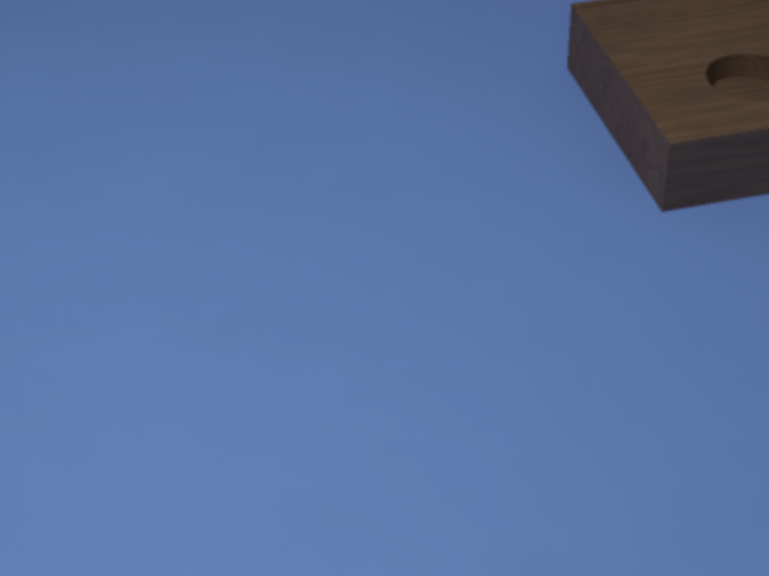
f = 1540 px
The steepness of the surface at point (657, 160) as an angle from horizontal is 90 degrees.
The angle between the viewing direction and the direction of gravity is 50 degrees.
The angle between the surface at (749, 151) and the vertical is 0 degrees.
